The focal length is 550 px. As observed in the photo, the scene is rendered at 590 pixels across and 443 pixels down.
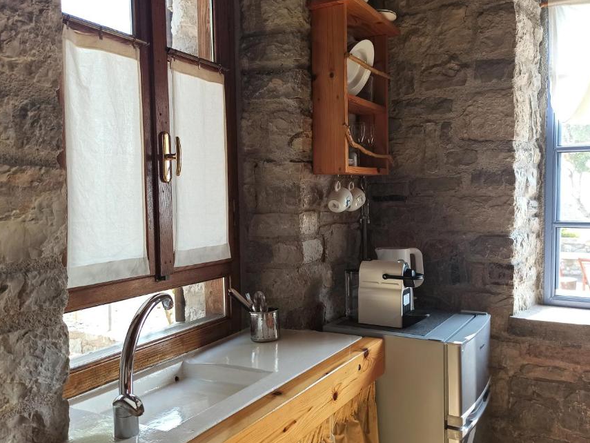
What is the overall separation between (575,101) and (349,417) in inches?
65.0

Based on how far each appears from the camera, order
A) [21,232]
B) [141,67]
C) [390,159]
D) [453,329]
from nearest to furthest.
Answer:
[21,232]
[141,67]
[453,329]
[390,159]

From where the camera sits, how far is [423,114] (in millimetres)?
2530

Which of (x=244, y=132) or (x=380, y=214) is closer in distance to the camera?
(x=244, y=132)

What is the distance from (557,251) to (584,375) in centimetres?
60

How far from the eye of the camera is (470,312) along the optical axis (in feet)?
7.88

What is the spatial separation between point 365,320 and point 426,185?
0.73 meters

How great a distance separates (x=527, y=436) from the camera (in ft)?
7.75

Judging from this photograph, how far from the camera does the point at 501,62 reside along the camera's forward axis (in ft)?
7.69

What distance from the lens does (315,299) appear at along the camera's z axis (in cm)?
227

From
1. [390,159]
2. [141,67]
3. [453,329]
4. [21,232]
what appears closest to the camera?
[21,232]

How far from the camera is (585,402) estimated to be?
2.25 meters

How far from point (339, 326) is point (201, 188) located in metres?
0.78

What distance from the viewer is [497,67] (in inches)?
92.5

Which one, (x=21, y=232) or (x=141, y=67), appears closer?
(x=21, y=232)

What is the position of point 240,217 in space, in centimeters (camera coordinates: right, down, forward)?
(-22, -2, 225)

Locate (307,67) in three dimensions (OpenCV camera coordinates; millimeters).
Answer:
(50, -618, 2192)

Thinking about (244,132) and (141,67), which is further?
(244,132)

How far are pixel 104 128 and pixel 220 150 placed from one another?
1.85 feet

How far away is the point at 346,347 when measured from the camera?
193cm

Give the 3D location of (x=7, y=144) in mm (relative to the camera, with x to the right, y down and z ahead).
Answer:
(-578, -155, 1101)

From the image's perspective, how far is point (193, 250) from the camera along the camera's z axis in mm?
1973

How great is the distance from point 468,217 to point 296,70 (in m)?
1.01
